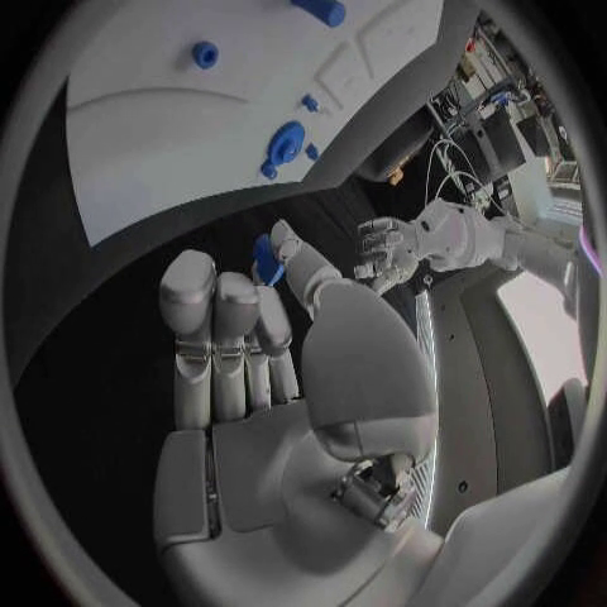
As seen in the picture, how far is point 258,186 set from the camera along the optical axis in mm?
266

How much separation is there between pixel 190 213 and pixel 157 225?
4.8cm

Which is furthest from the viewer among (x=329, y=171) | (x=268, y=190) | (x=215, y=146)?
(x=329, y=171)

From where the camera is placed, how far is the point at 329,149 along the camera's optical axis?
1.078ft

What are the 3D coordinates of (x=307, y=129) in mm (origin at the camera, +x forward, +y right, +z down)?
(208, 14, -214)

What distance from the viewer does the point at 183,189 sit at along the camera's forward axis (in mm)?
143

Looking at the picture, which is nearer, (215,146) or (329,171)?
(215,146)

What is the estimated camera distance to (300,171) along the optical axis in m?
0.315

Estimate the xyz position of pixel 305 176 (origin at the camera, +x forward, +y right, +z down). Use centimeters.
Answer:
(36.9, 1.7, -24.7)

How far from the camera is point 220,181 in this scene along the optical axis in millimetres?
181

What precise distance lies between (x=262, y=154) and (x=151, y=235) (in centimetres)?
16.7

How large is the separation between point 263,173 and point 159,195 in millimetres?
147

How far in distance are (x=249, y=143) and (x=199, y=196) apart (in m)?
0.080

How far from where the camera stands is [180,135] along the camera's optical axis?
0.305ft

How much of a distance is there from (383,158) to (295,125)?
4.239 ft

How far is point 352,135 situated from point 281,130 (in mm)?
268

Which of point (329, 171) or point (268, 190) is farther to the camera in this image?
point (329, 171)

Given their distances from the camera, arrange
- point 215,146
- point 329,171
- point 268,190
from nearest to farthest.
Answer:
point 215,146 → point 268,190 → point 329,171

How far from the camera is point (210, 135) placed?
11.7cm

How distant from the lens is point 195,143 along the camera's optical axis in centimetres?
11.1

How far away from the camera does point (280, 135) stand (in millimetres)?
173

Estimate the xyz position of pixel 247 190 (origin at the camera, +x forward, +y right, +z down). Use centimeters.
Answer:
(25.1, -8.5, -15.1)
